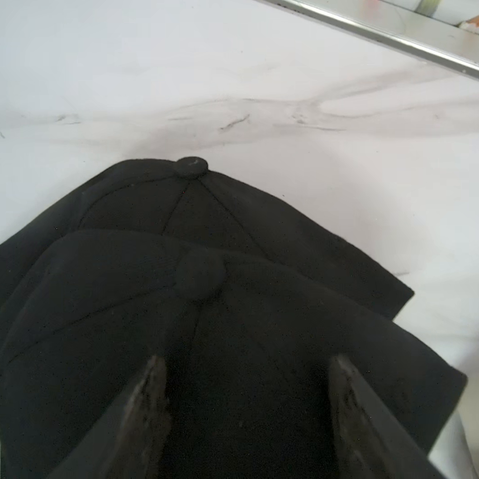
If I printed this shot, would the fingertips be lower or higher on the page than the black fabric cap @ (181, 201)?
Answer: Lower
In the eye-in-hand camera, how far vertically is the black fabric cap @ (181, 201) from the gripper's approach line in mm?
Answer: Up by 31 mm
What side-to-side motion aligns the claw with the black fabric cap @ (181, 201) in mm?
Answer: Left by 28 mm
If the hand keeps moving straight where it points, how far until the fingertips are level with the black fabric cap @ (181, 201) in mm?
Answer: 51 mm
